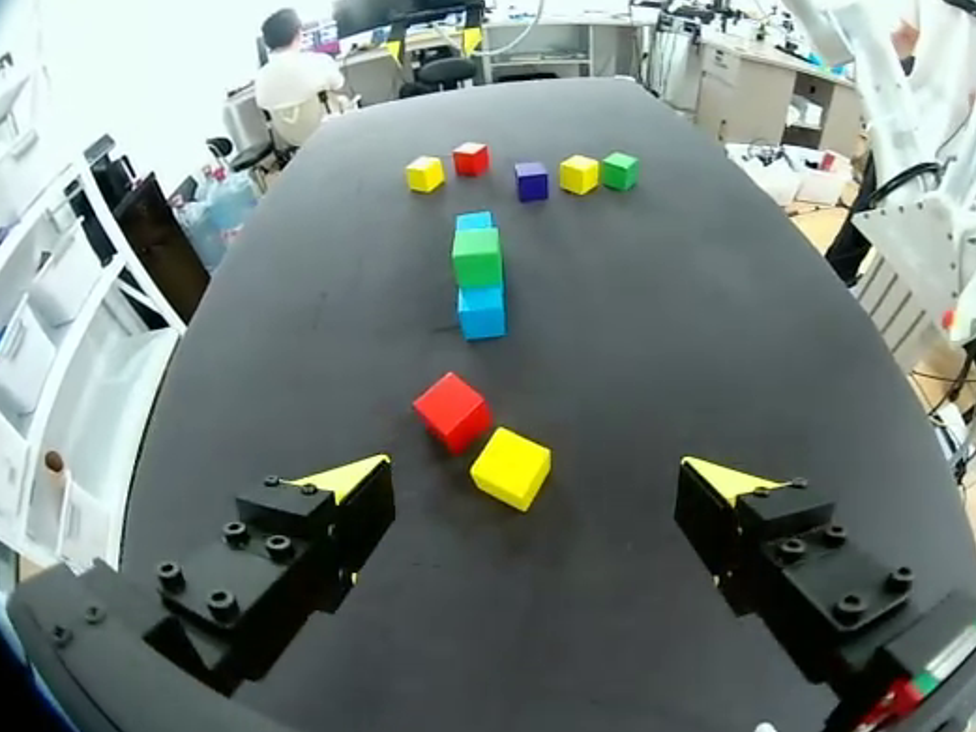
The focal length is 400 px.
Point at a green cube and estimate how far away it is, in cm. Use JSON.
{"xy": [474, 246], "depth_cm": 26.2}
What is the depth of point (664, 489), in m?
0.20
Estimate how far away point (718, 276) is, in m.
0.32
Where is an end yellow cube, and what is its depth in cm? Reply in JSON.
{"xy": [426, 171], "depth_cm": 40.9}
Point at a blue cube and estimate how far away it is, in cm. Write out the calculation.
Pixel: (480, 306)
Edge pixels: (479, 289), (483, 337)
Apparent size = sqrt((483 - 479)^2 + (337 - 289)^2) = 48 px
Physical size ≈ 3.4 cm
Distance from the camera = focal length * physical size / apparent size = 400 * 3.4 / 48 = 28.3 cm
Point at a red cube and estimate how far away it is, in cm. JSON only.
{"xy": [454, 412], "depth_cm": 21.5}
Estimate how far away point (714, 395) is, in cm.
24.2
